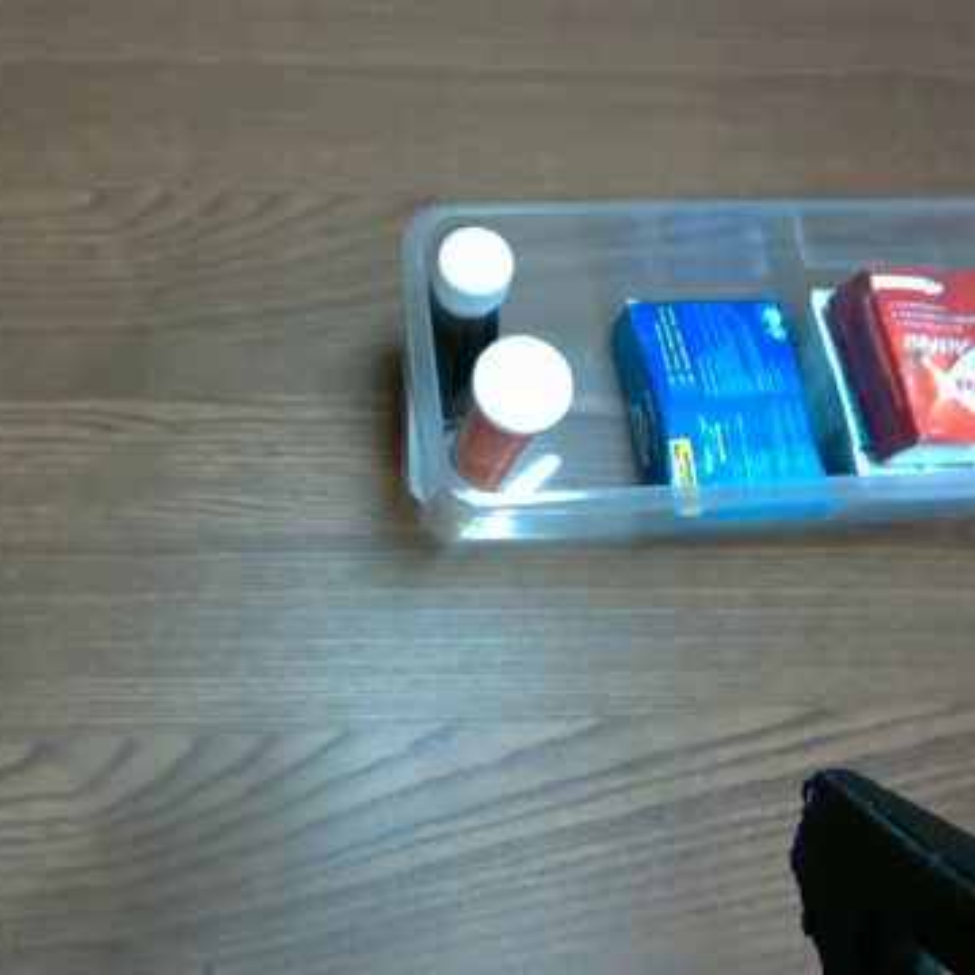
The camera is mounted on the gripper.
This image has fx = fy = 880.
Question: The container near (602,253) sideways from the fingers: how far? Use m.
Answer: Right: 0.102 m.

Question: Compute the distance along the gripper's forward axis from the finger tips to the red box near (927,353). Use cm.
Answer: Roughly 30.9 cm.

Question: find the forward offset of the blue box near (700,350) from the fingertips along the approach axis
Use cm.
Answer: Roughly 34.3 cm.

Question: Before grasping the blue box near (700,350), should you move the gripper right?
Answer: Yes.

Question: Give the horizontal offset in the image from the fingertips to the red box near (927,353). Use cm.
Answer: Right: 24.7 cm.

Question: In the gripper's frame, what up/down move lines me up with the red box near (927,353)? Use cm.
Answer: Down: 4.5 cm.

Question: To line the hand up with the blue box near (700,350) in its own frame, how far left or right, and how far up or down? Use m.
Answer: Right: 0.157 m, down: 0.054 m.

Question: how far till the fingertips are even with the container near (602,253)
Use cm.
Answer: Roughly 33.4 cm.

